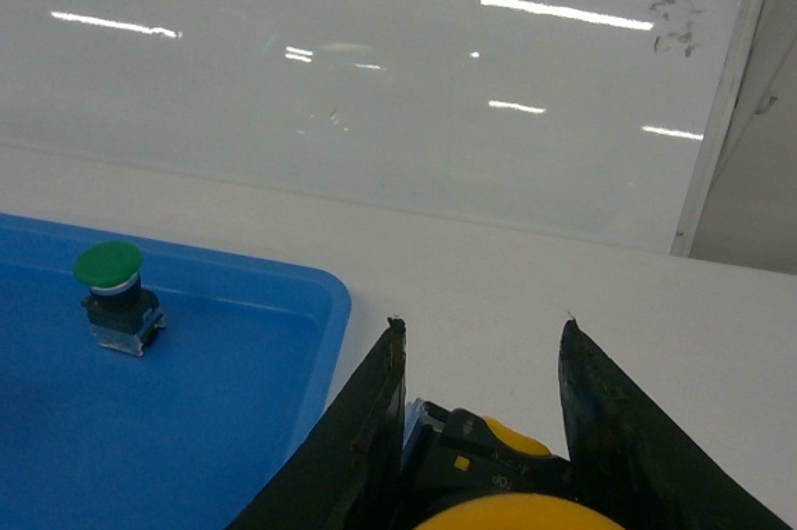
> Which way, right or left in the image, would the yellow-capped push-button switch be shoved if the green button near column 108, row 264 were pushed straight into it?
Right.
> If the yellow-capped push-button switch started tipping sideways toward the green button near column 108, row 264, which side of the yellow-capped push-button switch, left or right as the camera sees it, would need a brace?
Left.
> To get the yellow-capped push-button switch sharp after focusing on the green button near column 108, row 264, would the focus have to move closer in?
Yes.
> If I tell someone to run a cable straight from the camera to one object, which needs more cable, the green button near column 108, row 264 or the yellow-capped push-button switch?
The green button.
